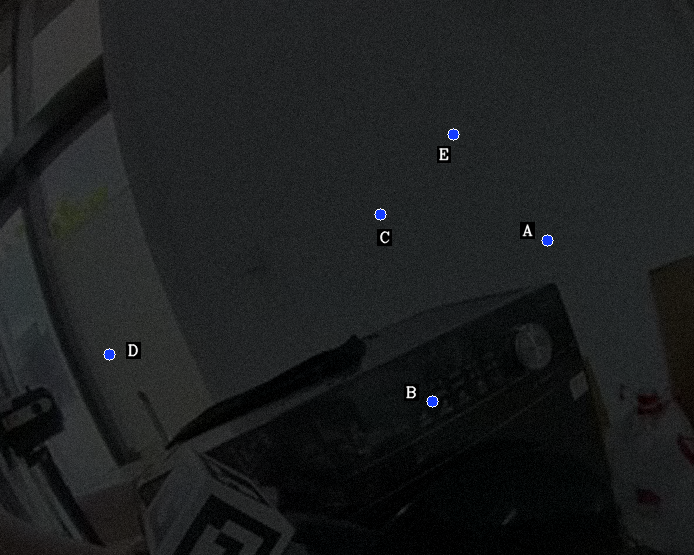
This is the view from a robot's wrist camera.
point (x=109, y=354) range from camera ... 71 inches
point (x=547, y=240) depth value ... 44 inches
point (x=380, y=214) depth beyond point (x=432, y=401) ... 34 inches
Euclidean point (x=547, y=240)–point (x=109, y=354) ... 85 inches
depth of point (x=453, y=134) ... 47 inches
